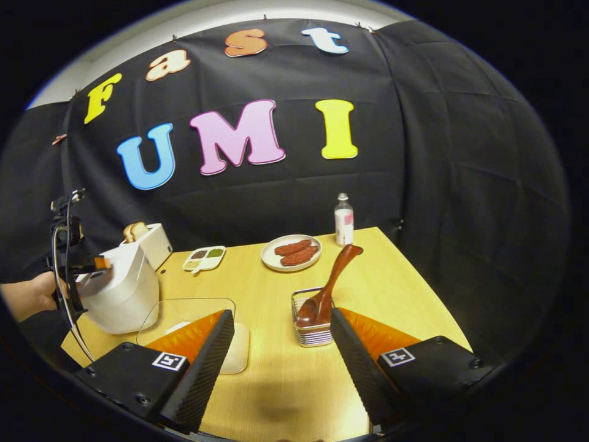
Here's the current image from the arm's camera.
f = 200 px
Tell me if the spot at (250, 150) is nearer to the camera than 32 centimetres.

no

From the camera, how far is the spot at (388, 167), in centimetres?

The spot at (388, 167) lies at roughly 83.7 centimetres from the camera.

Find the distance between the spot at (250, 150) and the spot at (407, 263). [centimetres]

Taking depth into account, the spot at (250, 150) and the spot at (407, 263) are 70.5 centimetres apart.

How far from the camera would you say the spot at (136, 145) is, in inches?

Along the camera's viewing axis, the spot at (136, 145) is 23.8 inches out.

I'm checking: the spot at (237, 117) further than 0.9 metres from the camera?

no

